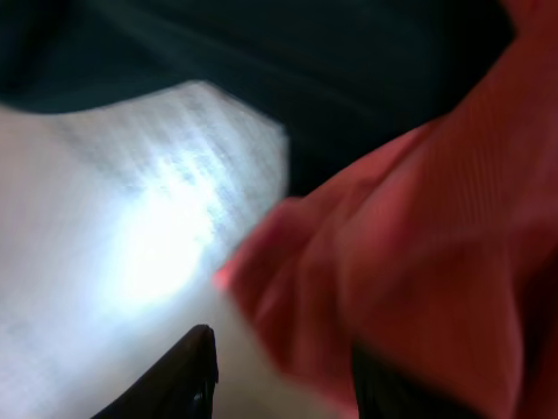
1. How far does the spot at pixel [380, 249] lie from the point of view of this shot? Reply in plain English.
The spot at pixel [380, 249] sits 9.4 cm from the camera.
2. Can you tell how far the spot at pixel [115, 178] is from the camera? Reply in plain English.
Along the camera's viewing axis, the spot at pixel [115, 178] is 10.3 cm out.
3. Measure the straight-line distance from the spot at pixel [380, 249] to the spot at pixel [426, 201]. Reply in plain English.
Between the spot at pixel [380, 249] and the spot at pixel [426, 201], the distance is 1.6 cm.
4. Let me know the depth of the spot at pixel [407, 226]. Reply in plain English.
The camera sees the spot at pixel [407, 226] at a depth of 9.3 cm.
5. How far away does the spot at pixel [426, 201] sit from the point where this was shot? Reply in plain English.
From where the picture was taken, the spot at pixel [426, 201] is about 9.2 cm away.
